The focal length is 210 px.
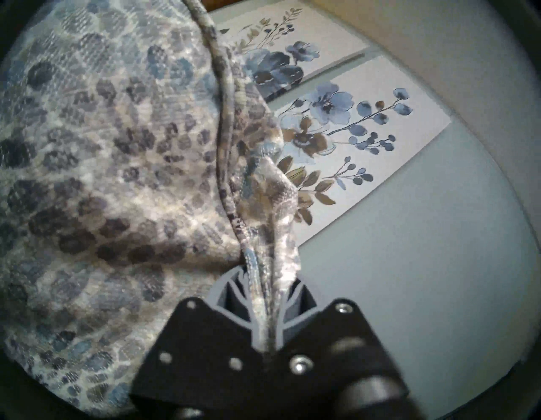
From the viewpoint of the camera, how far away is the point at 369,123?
100.1 cm

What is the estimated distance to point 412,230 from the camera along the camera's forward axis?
87.6 cm

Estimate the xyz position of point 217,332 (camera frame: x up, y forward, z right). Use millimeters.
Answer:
(-41, 65, -17)

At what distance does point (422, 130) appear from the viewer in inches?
39.09

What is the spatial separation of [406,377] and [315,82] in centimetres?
153.4

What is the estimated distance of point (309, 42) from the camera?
46.32 inches

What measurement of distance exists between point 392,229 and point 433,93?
1.008 meters

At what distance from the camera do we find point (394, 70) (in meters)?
1.112

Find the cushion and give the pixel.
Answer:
[102, 176]

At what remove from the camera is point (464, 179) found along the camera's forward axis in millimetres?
943

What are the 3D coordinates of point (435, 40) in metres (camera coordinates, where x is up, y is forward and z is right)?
(1.011, 0.913, 1.020)

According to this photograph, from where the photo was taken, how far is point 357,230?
882mm

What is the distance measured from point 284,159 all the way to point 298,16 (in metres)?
1.193

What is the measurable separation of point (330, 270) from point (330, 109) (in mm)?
796

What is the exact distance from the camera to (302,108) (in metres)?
1.035

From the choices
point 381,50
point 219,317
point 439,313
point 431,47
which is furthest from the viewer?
point 381,50

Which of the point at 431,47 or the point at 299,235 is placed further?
the point at 431,47

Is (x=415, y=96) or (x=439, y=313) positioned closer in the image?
(x=439, y=313)
